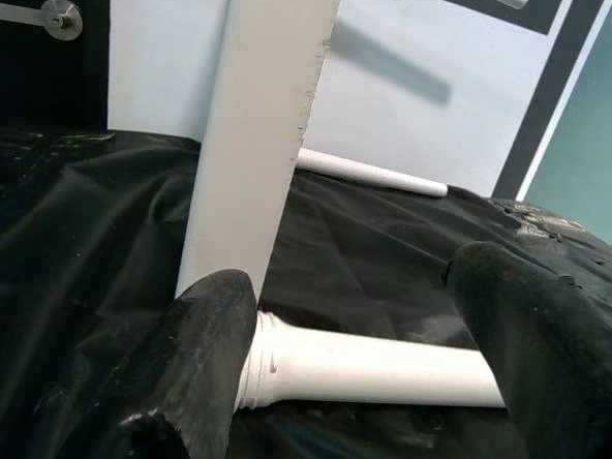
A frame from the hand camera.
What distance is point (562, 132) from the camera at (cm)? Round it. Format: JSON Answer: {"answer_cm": 91}
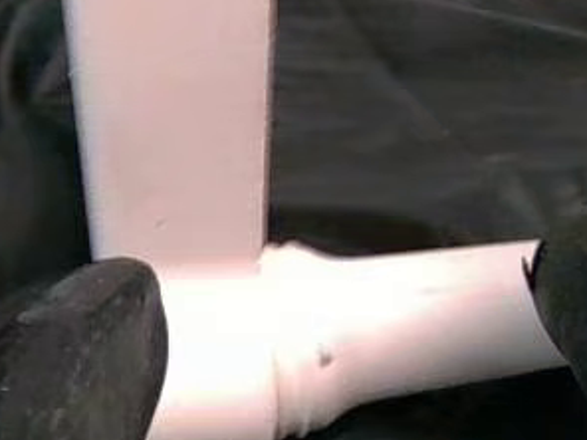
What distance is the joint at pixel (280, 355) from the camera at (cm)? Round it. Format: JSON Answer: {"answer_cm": 19}
